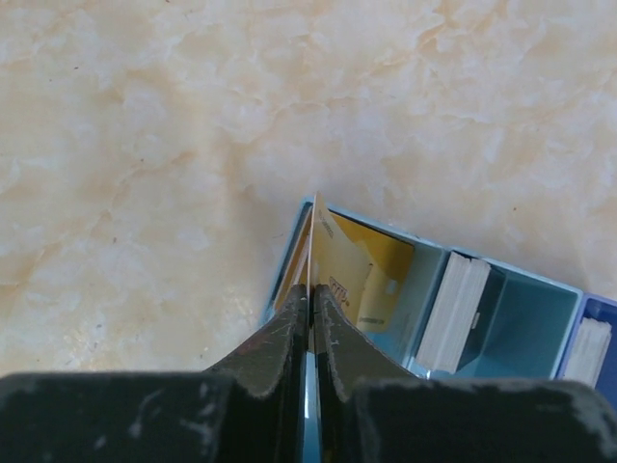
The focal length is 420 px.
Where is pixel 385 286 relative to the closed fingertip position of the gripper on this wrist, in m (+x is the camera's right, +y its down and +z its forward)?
(0.043, 0.010, 0.089)

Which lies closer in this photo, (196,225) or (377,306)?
(377,306)

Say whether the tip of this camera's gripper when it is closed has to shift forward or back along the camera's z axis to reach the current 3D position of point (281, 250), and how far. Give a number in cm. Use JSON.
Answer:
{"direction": "forward", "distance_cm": 12.0}

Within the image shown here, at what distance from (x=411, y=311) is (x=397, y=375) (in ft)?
0.460

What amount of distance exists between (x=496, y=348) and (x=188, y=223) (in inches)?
8.25

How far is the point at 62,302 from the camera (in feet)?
0.866

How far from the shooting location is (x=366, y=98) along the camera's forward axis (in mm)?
270

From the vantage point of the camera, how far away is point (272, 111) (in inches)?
10.52

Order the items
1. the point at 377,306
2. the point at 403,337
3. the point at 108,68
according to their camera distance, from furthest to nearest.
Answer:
the point at 108,68 > the point at 377,306 > the point at 403,337

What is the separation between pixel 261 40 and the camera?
266mm

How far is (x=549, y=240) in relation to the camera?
0.277m

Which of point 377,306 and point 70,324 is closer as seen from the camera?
point 377,306

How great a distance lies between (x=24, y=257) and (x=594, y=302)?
0.330 metres

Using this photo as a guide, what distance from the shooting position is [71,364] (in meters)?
0.265

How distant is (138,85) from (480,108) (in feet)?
0.726

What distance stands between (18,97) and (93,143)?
0.052 metres

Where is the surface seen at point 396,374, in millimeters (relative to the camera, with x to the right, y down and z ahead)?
(16, 26, 75)

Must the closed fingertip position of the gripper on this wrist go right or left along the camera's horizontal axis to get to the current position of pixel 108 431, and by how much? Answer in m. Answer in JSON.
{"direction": "left", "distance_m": 0.016}

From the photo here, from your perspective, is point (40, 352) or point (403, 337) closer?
point (403, 337)

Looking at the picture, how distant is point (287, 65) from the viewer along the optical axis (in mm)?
267

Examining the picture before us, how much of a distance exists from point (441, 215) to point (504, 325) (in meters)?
0.079

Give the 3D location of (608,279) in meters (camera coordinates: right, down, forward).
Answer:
(0.209, 0.033, 0.279)

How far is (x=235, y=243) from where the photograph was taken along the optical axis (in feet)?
0.879

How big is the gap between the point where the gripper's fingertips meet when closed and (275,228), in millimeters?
124

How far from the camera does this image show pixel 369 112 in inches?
10.63

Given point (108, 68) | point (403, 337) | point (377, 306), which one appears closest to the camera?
point (403, 337)

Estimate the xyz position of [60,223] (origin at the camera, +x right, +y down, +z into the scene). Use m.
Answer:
(-0.154, -0.005, 0.263)
